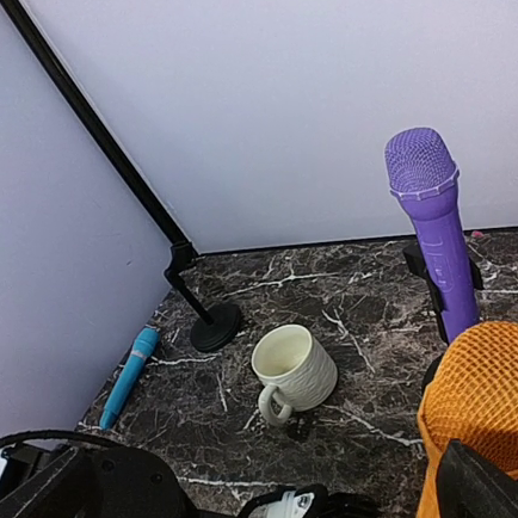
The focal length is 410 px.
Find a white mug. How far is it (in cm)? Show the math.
Location: (277, 356)
Edge pixels: (267, 333), (309, 408)
Span in the image = sqrt((309 - 267)**2 + (408 - 333)**2) = 86 px
Physical span ~ 12.1 cm
Depth = focal length * physical span / span in the image = 410 * 12.1 / 86 = 57.7 cm
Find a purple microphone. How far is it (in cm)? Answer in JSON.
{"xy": [424, 173], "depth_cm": 23.7}
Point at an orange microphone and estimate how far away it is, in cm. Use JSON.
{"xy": [492, 396], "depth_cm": 10.4}
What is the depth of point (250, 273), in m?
0.878
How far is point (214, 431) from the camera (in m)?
0.598
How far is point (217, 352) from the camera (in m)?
0.735
